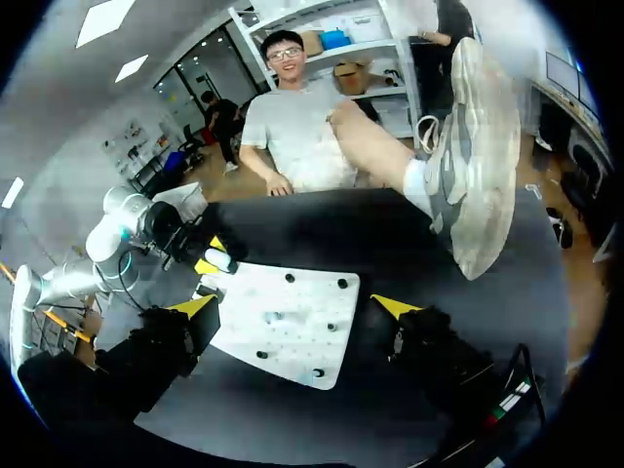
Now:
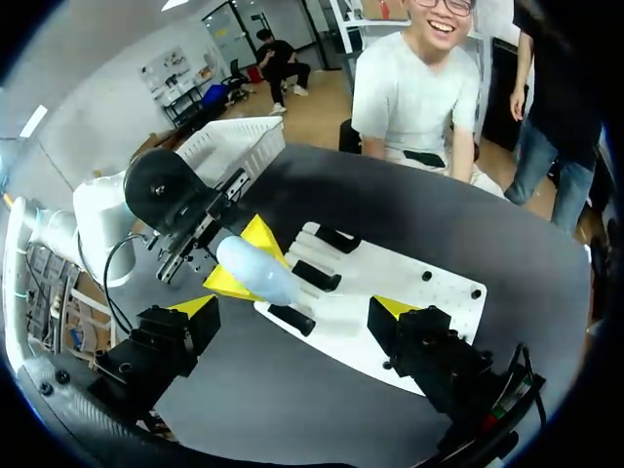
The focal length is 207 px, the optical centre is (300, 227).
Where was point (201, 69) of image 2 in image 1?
[158, 138]
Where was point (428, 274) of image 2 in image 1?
[289, 276]
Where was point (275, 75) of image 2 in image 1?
[223, 135]
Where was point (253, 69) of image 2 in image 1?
[207, 131]
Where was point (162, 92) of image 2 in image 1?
[126, 165]
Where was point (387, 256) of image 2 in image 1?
[261, 270]
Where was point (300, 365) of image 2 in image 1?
[210, 362]
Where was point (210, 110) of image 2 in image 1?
[170, 179]
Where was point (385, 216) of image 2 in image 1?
[265, 241]
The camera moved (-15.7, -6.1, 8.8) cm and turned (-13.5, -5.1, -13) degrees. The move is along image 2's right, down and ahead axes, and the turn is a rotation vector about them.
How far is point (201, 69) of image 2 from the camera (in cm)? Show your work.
Match in image 1: (158, 138)
Lens distortion: too large to triangulate
Estimated depth ≈ 285.9 cm
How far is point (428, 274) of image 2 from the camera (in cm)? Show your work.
Match in image 1: (289, 276)
Lens distortion: too large to triangulate
Estimated depth ≈ 21.9 cm
